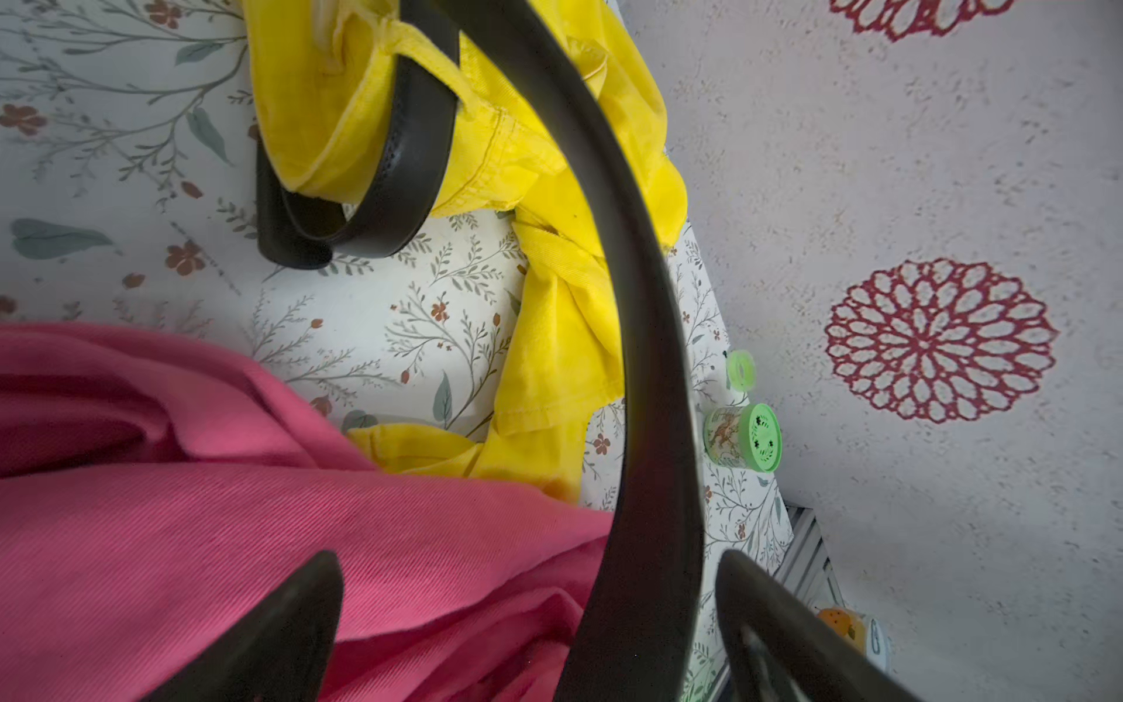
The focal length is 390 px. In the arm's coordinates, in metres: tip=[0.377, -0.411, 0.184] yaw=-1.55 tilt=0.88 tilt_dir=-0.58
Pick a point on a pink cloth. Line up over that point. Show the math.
Pink cloth: pixel (181, 481)
Where the gripper would land: (406, 512)
Error right in the image ≈ -0.079 m
Error up in the image ≈ 0.017 m
Image right, in the arm's axes = (cos(yaw), sin(yaw)) = (cos(-1.55), sin(-1.55)) = (0.021, -1.000)
Image up, in the arm's axes = (-sin(yaw), cos(yaw)) = (1.000, 0.021)
Move = error right × image right + error up × image up = -0.079 × (0.021, -1.000) + 0.017 × (1.000, 0.021) = (0.015, 0.079) m
Target = tip + move = (0.377, -0.411) + (0.015, 0.079) = (0.392, -0.332) m
Distance to move = √(0.015² + 0.079²) = 0.080 m
Lined up already (within 0.02 m)? 0.080 ≥ 0.02, so no
